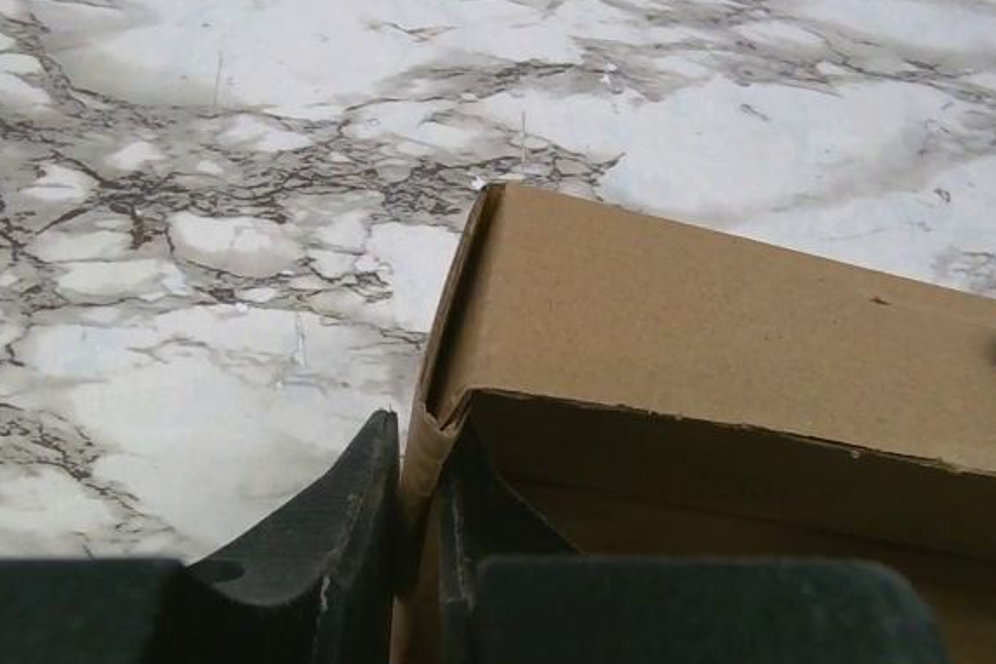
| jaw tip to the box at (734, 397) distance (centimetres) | 7.1 |
